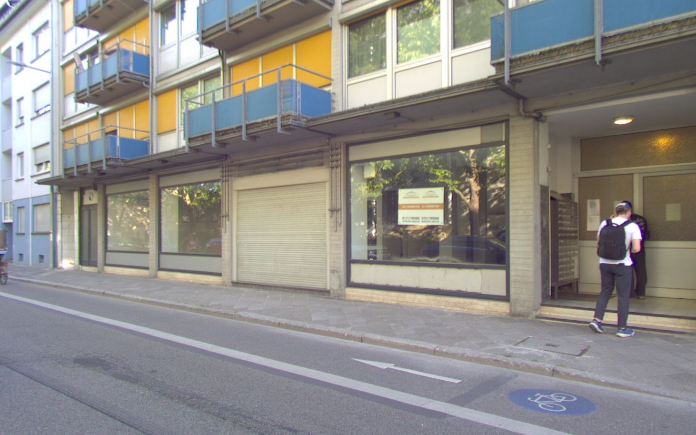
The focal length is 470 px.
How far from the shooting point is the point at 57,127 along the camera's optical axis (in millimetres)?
20670

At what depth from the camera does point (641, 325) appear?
23.7 ft

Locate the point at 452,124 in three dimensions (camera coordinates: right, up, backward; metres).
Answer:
(1.93, 1.67, -8.98)

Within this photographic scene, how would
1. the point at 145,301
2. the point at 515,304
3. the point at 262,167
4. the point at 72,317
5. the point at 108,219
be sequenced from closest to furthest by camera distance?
the point at 515,304 → the point at 72,317 → the point at 145,301 → the point at 262,167 → the point at 108,219

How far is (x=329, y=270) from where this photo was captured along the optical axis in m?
10.7

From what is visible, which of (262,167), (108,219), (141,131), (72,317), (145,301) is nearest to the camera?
(72,317)

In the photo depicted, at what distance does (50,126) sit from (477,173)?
1898 cm

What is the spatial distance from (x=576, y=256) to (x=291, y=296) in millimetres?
6133

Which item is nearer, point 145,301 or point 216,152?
point 145,301

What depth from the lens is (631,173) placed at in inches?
367

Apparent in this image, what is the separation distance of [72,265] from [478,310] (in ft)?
60.5

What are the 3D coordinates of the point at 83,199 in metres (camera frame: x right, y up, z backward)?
(-11.01, 0.74, -19.19)

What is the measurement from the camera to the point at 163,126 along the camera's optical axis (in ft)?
50.2

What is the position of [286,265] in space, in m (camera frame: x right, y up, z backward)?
(-1.52, -1.15, -11.61)

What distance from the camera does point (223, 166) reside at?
13.0m

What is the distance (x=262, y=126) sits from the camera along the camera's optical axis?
10167mm

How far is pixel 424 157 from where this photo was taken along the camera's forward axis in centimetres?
970

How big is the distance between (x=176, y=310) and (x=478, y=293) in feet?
20.6

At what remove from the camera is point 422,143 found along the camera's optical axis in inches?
368

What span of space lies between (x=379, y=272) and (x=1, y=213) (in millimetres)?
26177

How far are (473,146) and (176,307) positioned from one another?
7.02 m

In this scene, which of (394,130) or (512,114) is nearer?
(512,114)
